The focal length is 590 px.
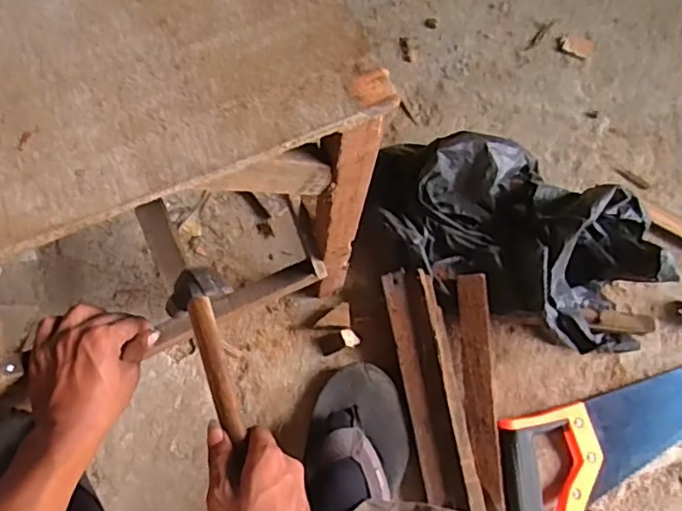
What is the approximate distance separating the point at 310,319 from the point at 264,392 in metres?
0.101

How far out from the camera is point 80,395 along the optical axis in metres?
0.445

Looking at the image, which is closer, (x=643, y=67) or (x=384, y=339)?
(x=384, y=339)

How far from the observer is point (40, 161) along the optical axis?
11.16 inches

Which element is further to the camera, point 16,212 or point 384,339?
point 384,339

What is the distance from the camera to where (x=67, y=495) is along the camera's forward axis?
0.401 m

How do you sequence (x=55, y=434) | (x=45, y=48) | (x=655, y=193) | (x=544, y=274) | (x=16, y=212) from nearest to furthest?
(x=16, y=212), (x=45, y=48), (x=55, y=434), (x=544, y=274), (x=655, y=193)

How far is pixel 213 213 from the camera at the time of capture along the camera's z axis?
29.11 inches

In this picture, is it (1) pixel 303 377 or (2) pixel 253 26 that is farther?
(1) pixel 303 377

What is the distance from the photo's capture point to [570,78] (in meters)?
0.861

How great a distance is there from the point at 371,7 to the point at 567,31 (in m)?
0.282

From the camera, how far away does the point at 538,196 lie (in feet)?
2.440

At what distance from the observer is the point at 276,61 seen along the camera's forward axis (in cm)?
31.7

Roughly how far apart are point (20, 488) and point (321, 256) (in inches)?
12.31

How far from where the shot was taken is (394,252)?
68.8cm

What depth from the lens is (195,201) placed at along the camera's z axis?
74.6 centimetres

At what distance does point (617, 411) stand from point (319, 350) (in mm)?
341

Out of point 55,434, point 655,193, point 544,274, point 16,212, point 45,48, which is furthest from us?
point 655,193

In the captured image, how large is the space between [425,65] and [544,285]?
0.368m

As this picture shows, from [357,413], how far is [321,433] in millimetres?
60

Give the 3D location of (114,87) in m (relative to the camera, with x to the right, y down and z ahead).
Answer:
(-0.119, -0.088, 0.302)

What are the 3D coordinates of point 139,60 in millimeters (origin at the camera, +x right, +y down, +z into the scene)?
(-108, -105, 310)

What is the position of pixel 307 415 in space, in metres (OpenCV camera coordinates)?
(-0.039, 0.181, 0.663)
